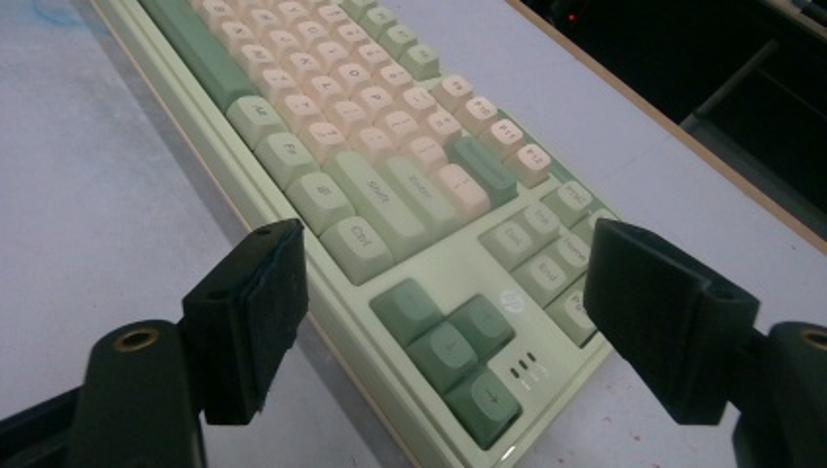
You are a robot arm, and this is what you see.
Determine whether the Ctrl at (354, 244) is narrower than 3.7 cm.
yes
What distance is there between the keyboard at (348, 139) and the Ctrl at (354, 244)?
about 5.8 cm
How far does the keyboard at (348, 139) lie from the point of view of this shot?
about 18.3 cm
